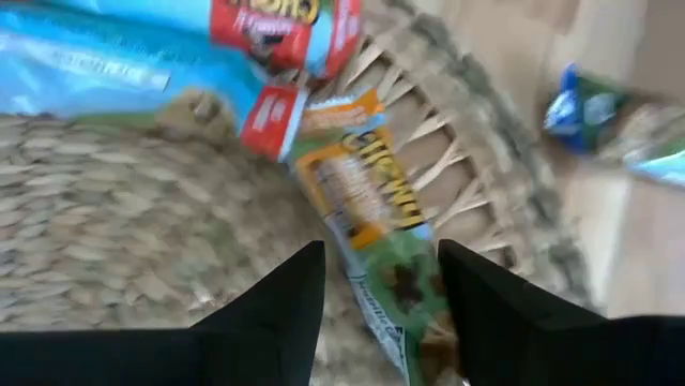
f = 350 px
Let me know the depth of the orange-and-green granola bar @ column 368, row 214. [m]
0.095
In the actual world, the orange-and-green granola bar @ column 368, row 214 is how far from pixel column 230, row 273? [m]
0.049
How far is pixel column 88, row 110 away from pixel column 442, row 144? [m]
0.117
between pixel column 455, row 317 and pixel column 230, row 273 which is further from camera
pixel column 230, row 273
Work out how far pixel column 647, row 39 is from the camera's viewpoint. [m]
0.167
How far off is pixel column 88, row 110 from whoever took this picture? [m]
0.102
What is the depth value of pixel column 452, row 227? [m]
0.125
I want to know how far pixel column 442, row 144 is from the camera. [m]
0.132
